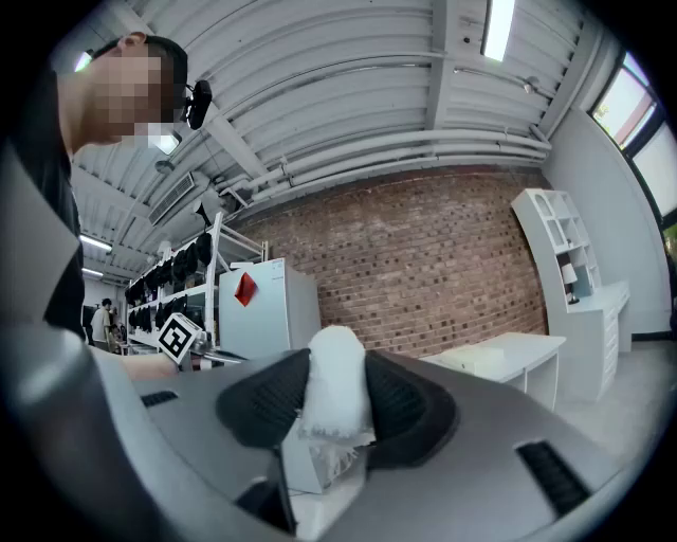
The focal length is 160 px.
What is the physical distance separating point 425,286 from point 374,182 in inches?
46.13

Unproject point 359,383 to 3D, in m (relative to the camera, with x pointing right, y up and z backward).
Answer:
(0.012, -0.069, -0.087)

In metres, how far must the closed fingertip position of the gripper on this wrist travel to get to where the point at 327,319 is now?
1.272

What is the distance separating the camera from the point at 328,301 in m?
1.359

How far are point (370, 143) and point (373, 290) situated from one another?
1.295 meters

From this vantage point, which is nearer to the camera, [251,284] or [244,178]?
[251,284]

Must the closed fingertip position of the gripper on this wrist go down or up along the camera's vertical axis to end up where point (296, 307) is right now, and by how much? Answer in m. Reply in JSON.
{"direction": "down", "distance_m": 0.155}

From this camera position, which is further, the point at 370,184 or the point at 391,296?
the point at 370,184

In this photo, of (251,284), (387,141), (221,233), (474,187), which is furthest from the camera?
(474,187)

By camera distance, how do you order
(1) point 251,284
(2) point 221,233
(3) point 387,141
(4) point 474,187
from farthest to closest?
(4) point 474,187, (3) point 387,141, (2) point 221,233, (1) point 251,284

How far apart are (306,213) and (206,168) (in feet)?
4.468

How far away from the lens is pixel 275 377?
0.215ft

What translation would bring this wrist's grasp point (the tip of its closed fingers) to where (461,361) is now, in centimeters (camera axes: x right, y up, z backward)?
(68.9, -44.7, -58.9)

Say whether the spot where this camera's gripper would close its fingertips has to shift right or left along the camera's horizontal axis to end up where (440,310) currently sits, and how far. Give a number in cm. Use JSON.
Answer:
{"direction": "right", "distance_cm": 81.5}

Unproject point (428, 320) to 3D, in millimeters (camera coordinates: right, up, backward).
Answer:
(707, -381, -1146)

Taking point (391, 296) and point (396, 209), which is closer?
point (391, 296)

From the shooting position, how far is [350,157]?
1.455 meters

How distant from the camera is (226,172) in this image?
1486 millimetres

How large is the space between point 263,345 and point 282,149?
6.114ft

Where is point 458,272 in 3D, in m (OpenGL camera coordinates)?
(1.004, -0.001, -1.171)

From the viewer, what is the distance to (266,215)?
176.3 centimetres

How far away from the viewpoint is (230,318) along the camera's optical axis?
2.733ft

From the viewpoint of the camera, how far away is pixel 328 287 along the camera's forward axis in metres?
1.388

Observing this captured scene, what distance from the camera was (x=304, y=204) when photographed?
166.6 centimetres

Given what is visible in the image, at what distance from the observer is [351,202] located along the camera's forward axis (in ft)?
5.061

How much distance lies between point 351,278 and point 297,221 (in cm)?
85.9

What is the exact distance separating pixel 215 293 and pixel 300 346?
0.692 meters
